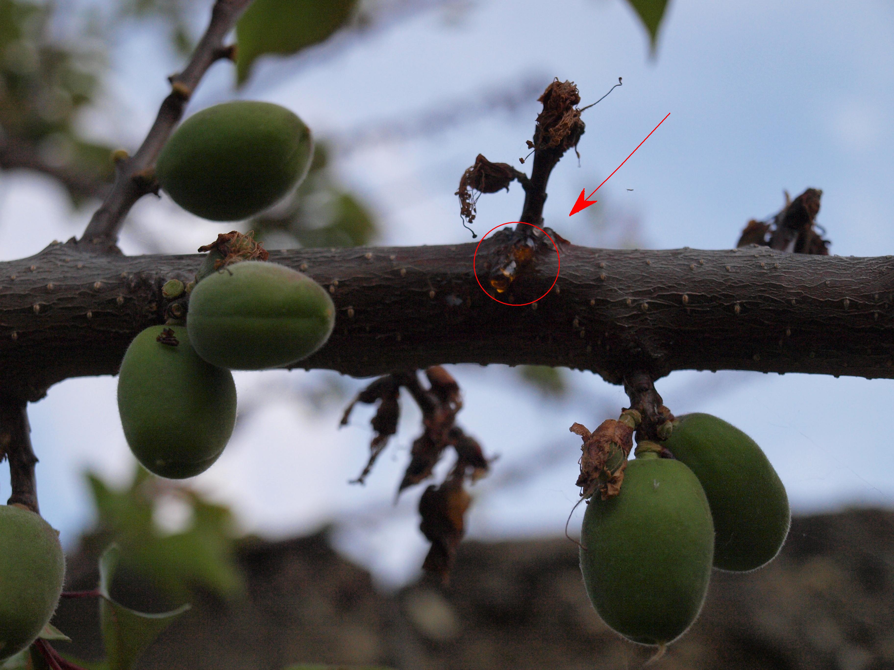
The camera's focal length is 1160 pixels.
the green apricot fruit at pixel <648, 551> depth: 17.9 cm
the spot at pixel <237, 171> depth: 20.3 cm
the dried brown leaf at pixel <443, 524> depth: 24.2 cm
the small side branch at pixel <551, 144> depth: 20.0 cm
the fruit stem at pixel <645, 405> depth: 20.2 cm
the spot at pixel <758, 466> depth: 19.5 cm
